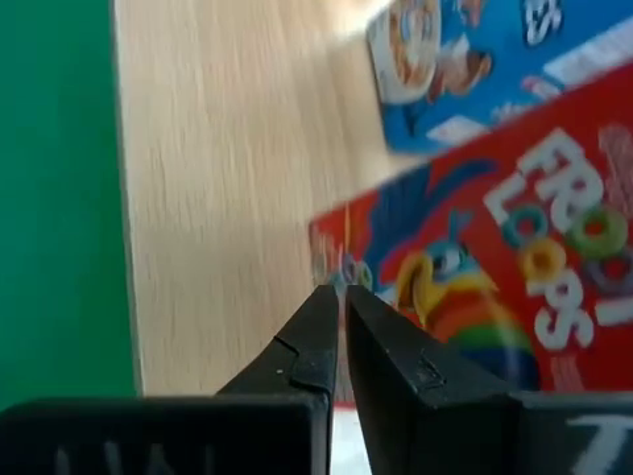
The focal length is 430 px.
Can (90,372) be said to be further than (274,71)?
Yes

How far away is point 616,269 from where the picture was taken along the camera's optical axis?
8.9cm

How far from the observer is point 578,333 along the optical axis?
9.5 cm

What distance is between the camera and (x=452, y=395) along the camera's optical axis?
58 millimetres

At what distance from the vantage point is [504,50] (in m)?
0.162

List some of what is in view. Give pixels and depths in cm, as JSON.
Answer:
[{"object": "light-wood shelf", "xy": [220, 198], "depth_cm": 15.6}]

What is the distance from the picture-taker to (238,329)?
14.8 cm

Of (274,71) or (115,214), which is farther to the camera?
(115,214)

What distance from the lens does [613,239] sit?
90 millimetres

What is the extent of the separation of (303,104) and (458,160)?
0.092 metres

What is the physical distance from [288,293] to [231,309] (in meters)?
0.024

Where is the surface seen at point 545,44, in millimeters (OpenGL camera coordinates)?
(80, 67, -150)

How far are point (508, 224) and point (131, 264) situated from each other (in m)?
0.110

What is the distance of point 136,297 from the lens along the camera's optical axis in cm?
13.2

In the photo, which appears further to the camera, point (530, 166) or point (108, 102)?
point (108, 102)

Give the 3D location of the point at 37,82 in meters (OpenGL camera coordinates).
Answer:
(-0.175, 0.097, -0.263)

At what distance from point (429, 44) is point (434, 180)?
9.6 cm

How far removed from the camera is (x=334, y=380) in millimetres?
70
